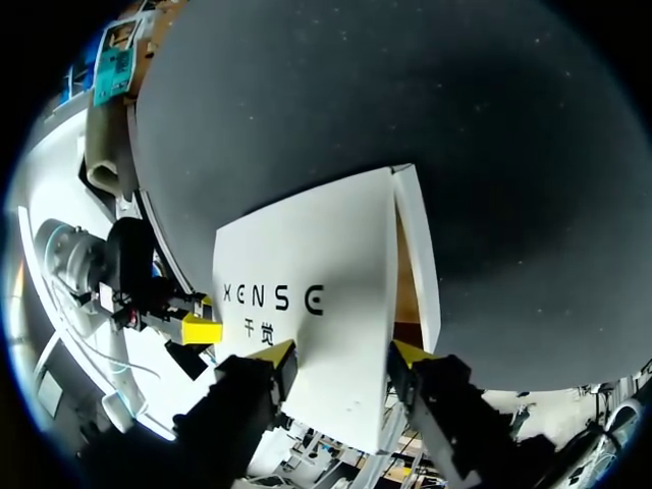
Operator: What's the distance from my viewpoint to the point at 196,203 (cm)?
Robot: 28.2
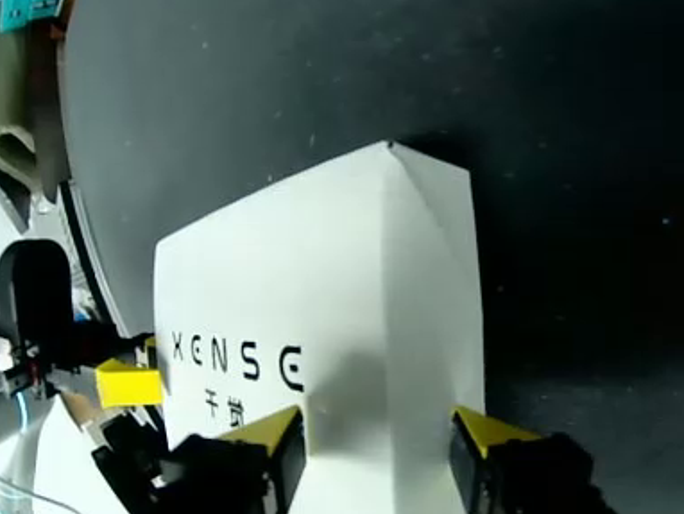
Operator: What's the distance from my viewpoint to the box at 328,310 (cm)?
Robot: 10.9
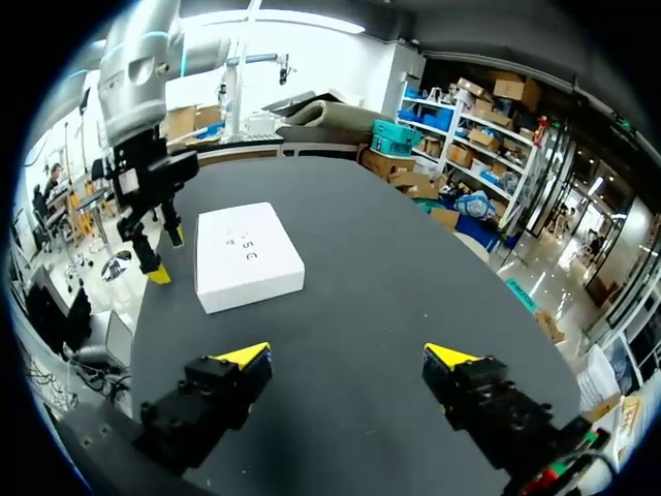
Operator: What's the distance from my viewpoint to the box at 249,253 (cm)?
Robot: 28.0
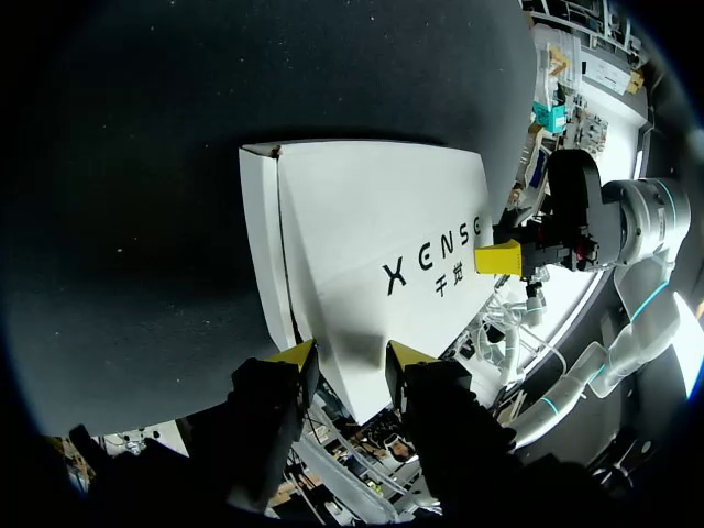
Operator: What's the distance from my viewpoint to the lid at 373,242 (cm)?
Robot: 10.3
